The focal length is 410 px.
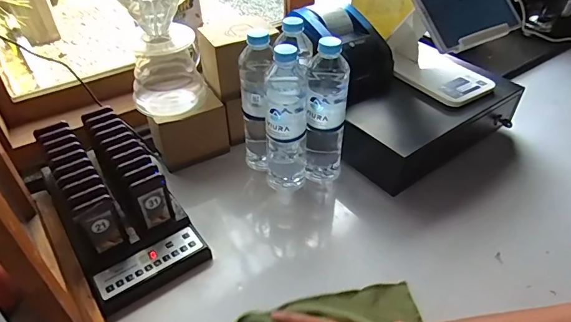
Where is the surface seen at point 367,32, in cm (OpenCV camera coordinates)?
(14.3, -22.4, 70.9)

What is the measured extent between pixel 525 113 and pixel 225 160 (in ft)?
1.996

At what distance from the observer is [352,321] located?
48.2 cm

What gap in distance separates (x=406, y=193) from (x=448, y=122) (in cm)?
13.2

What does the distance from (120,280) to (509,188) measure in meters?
0.625

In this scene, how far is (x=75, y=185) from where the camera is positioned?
511 millimetres

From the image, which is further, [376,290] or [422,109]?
[422,109]

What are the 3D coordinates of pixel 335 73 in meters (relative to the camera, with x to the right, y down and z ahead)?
(0.073, -0.129, 0.598)

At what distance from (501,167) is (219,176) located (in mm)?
501

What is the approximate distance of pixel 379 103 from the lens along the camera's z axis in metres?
0.688

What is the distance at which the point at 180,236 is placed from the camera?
567 millimetres

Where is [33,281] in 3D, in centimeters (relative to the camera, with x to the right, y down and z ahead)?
(-21.8, 10.4, 35.0)

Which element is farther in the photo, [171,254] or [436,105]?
[436,105]

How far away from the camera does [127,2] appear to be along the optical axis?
1.743ft

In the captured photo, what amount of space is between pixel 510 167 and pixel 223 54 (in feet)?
1.769

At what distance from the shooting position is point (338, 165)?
2.283 feet

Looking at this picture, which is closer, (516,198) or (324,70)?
(324,70)

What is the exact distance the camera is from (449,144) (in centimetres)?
75.6

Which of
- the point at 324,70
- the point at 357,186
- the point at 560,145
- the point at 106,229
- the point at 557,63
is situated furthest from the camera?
the point at 557,63

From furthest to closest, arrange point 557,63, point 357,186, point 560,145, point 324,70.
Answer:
point 557,63, point 560,145, point 357,186, point 324,70

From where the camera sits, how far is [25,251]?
33.6 cm

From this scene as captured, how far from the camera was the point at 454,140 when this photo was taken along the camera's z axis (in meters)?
0.752

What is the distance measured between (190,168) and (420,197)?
1.277 feet
